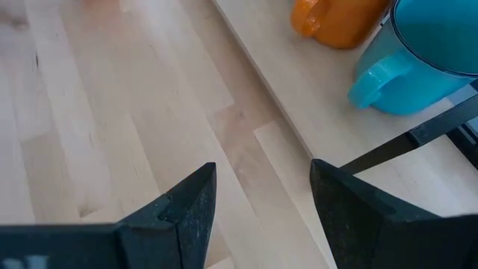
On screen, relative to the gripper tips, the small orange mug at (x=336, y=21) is higher.
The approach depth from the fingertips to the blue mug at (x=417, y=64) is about 5.3 inches.
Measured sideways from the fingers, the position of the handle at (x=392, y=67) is 5.4 inches right.
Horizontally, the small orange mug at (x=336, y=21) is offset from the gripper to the right.
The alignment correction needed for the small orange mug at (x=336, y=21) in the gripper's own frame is 4.2 inches right and 3.2 inches up.
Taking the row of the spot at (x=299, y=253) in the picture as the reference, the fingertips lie above it.
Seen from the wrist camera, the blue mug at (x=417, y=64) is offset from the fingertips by 6.0 inches right.
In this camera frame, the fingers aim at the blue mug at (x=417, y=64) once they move up.
